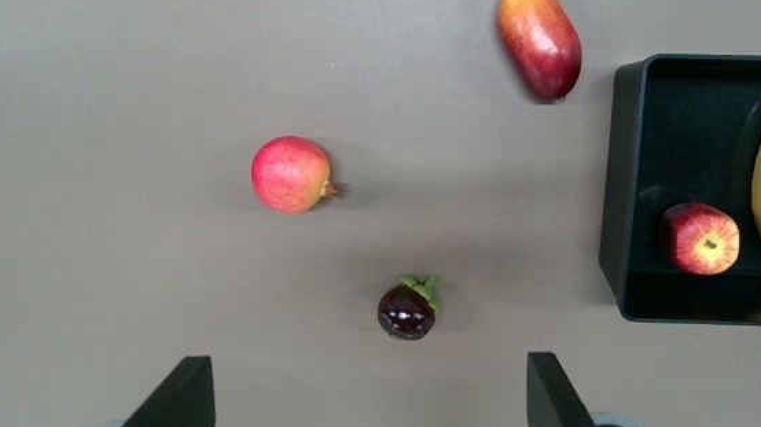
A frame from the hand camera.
From the camera's view, to catch the apple near (697,234) before it topples sideways into the dark purple round fruit near (407,306), put the support on its left or right side?
Answer:
Left
Which side edge, right or left, could the oblong red-yellow mango-like fruit near (537,35) reach with the shorter sideways trip?
Answer:
Right
If motion from the dark purple round fruit near (407,306)'s position to the apple near (697,234)'s position continued one more equal step, would it end up to the right or left of the apple near (697,234)?
Answer:
Right
Treating the image as a 2D array with row 0 at the bottom, is the apple near (697,234) in a lower-numbered row than the oblong red-yellow mango-like fruit near (537,35)?
Answer:
Yes
